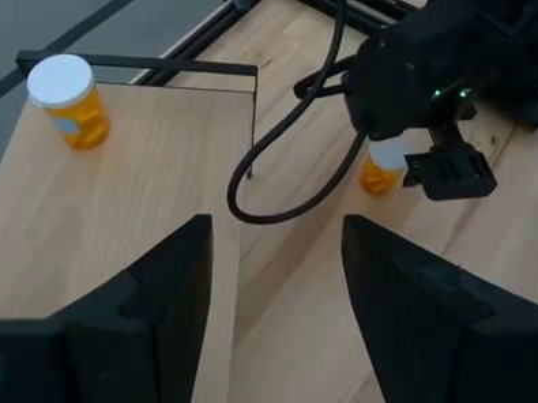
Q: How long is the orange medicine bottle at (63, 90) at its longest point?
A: approx. 73 millimetres
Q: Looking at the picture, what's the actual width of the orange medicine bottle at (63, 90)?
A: approx. 39 millimetres
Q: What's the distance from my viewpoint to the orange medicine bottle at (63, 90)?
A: approx. 303 millimetres
